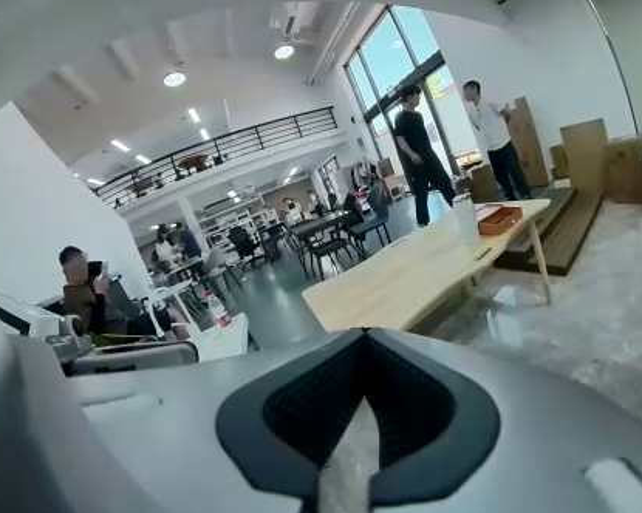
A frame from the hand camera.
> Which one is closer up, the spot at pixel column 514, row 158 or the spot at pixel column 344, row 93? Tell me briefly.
The spot at pixel column 514, row 158 is the nearer one.
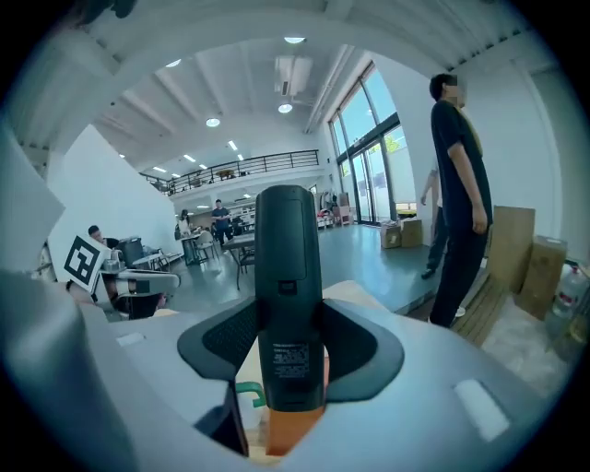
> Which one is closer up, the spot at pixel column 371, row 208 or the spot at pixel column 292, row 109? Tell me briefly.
The spot at pixel column 371, row 208 is the nearer one.
